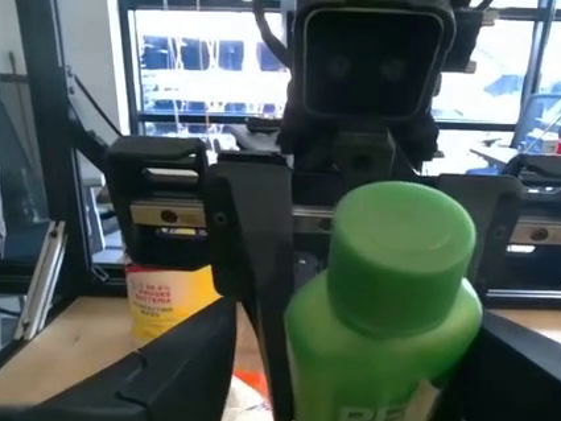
**Question:** Once the photo is flipped top to bottom, which side of the frame holds the green bottle at column 383, row 317, left or right?
**Answer:** right

**Question:** Suppose the image is a map with north at the top. Is the cap at column 404, row 232 north of the green bottle at column 383, row 317?
**Answer:** yes

**Question:** Would the right arm have the shorter reach to the green bottle at column 383, row 317, if arms stood at the photo's left and right edges?
**Answer:** yes

